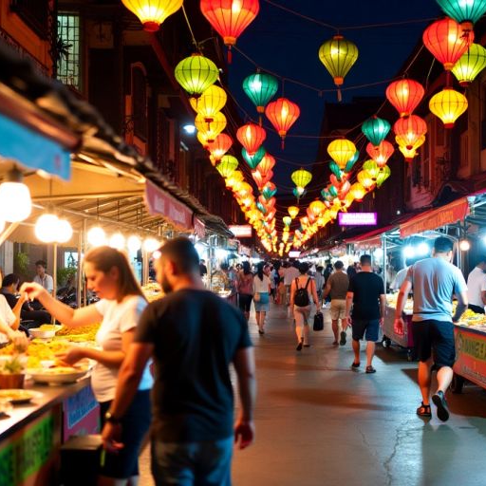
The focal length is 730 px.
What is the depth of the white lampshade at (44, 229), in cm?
828.1
